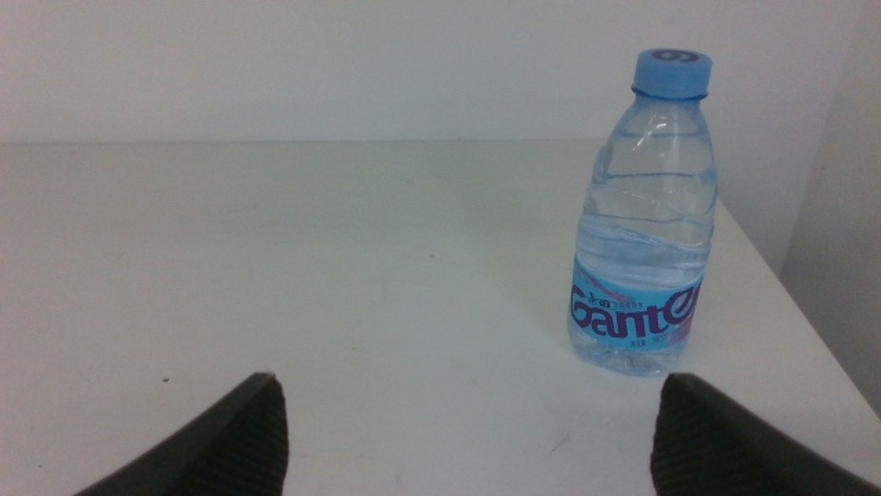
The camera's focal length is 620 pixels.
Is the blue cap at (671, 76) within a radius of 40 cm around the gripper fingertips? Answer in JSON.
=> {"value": true}
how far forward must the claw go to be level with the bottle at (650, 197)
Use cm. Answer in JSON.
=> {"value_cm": 17.7}
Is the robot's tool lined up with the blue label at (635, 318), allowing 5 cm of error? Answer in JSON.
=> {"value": false}
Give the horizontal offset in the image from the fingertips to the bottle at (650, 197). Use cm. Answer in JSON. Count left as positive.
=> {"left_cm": -8.9}
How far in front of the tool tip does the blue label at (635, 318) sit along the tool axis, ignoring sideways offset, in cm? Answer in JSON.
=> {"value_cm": 18.2}
